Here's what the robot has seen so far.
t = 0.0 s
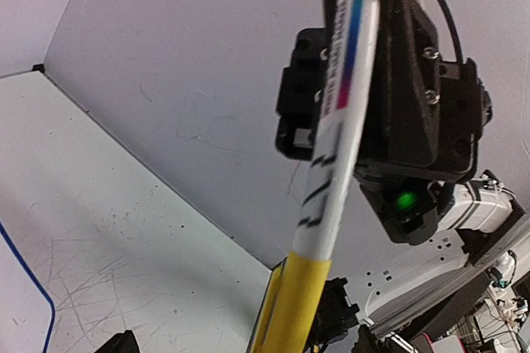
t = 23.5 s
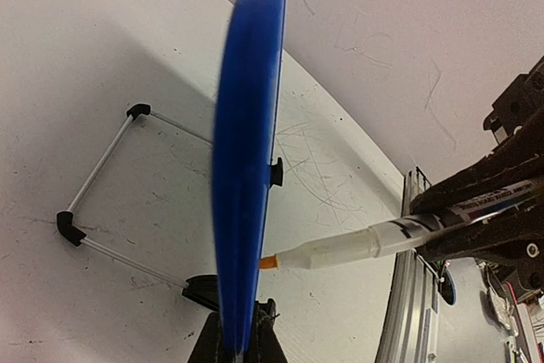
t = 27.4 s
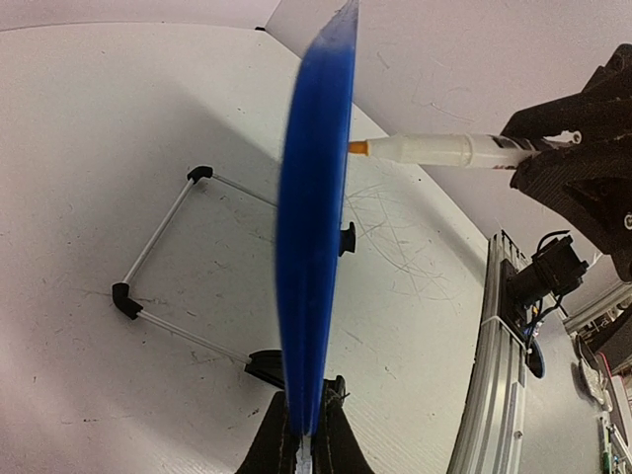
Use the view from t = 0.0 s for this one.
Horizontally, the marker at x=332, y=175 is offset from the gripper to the right.
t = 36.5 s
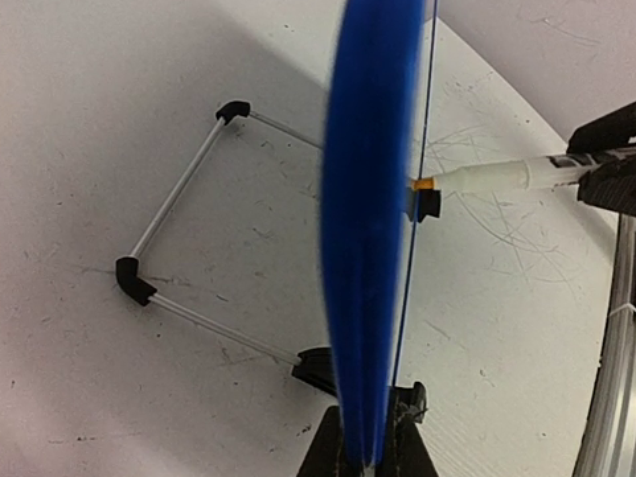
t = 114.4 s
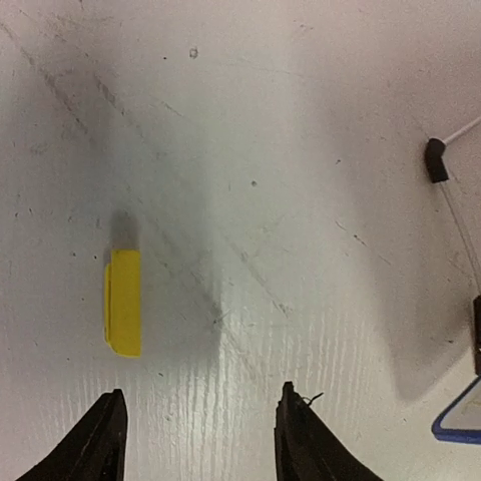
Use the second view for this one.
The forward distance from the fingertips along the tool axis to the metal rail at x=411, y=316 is 6 in.
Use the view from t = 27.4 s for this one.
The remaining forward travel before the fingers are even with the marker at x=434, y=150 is 1 in.
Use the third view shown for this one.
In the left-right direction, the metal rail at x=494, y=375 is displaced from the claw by 9 in right.
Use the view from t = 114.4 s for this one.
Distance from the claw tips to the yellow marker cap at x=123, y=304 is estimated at 2 in.
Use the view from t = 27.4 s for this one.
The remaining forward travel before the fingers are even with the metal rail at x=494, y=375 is 7 in.
